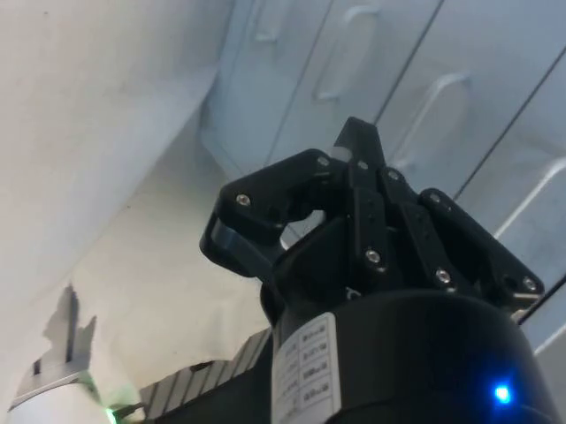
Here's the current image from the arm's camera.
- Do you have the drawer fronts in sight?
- yep
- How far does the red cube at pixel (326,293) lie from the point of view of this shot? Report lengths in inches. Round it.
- not in view
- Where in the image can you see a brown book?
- no brown book in this image
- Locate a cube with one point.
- not in this picture
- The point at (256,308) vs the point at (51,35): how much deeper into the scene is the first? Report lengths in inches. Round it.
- 22 inches
